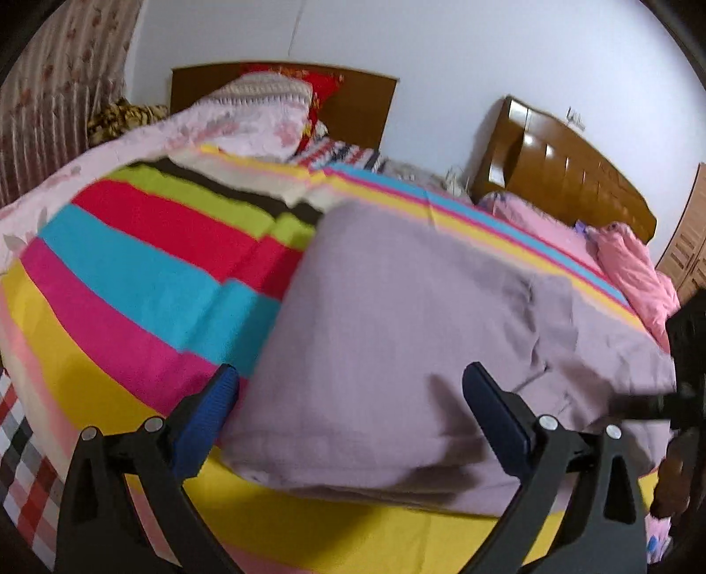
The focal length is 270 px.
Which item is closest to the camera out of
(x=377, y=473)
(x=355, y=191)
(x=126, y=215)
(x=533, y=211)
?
(x=377, y=473)

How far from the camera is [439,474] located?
89mm

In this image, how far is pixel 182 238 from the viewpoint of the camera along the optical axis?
0.680ft

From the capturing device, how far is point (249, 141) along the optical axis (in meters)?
0.812

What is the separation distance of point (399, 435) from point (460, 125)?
1656mm

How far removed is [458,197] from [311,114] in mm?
803

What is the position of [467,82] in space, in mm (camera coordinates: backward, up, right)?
(-1086, 1162, 646)

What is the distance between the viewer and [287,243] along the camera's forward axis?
241mm

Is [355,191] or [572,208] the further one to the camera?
[572,208]

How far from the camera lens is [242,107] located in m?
0.936

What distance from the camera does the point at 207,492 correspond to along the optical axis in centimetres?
8.6

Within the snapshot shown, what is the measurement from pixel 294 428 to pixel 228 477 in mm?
50

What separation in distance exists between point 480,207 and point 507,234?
100.7 centimetres

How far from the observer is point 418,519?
0.316 ft

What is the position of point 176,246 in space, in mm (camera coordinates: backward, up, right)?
(-199, 39, -151)

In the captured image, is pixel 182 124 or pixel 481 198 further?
pixel 481 198

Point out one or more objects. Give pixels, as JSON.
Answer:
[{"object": "bed", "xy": [110, 265]}]

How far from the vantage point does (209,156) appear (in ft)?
1.178
